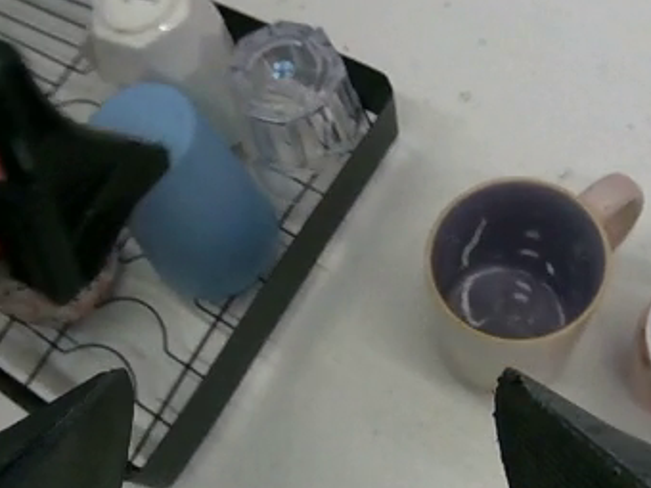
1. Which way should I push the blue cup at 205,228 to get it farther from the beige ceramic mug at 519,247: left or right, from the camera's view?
Left.
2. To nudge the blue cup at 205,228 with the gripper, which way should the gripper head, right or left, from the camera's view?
Left.
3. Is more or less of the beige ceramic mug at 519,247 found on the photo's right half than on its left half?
More.
